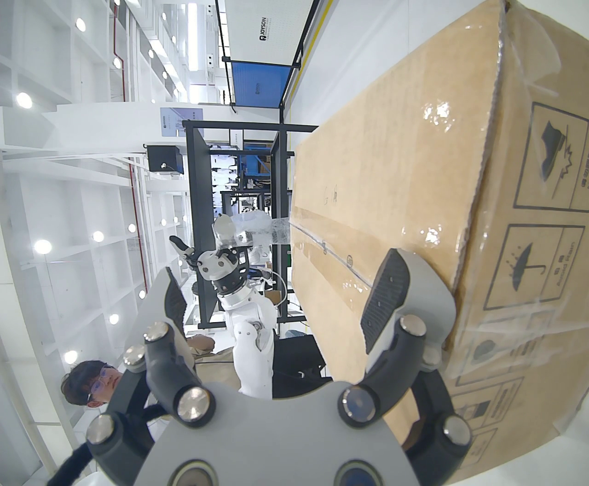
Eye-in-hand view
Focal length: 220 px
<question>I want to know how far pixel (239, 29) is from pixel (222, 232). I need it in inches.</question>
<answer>approx. 114.4in</answer>
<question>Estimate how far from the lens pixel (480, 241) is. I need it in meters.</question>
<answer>approx. 0.074m</answer>
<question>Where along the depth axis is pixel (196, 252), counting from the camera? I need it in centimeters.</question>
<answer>approx. 45.2cm</answer>
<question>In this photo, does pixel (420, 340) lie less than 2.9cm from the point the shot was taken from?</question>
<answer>no</answer>
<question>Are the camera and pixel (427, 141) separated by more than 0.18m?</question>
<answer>no</answer>
